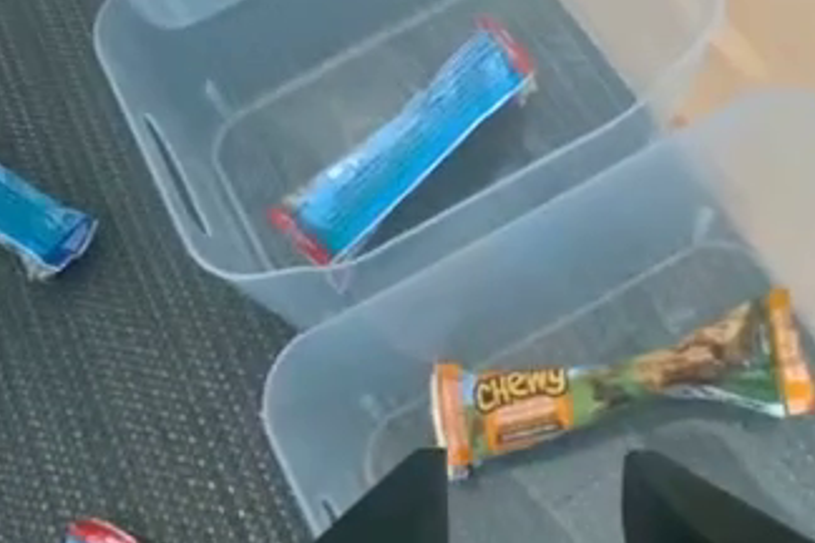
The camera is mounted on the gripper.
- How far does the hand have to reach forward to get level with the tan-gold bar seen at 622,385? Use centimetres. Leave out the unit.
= 17.0
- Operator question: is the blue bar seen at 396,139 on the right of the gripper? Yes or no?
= no
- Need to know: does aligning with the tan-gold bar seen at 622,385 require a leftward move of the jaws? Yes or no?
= no
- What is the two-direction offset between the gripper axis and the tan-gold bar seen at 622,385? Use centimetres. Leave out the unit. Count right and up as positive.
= [5.2, -5.1]
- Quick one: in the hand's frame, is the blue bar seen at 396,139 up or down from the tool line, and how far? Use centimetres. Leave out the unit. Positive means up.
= 2.6
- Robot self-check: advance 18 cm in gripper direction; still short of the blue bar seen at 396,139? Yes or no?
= yes
